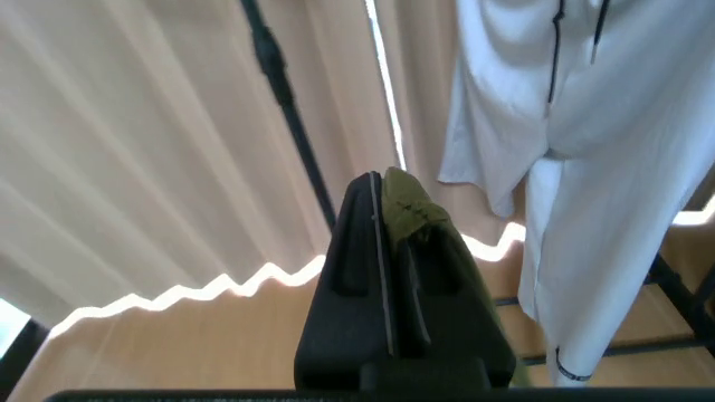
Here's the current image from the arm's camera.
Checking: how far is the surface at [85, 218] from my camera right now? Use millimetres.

Somewhere near 877 millimeters.

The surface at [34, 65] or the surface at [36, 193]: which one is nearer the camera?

Looks like the surface at [34, 65].

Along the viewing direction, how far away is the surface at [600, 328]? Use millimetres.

The depth is 438 millimeters.

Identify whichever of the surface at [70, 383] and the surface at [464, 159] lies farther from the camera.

The surface at [70, 383] sits farther back.

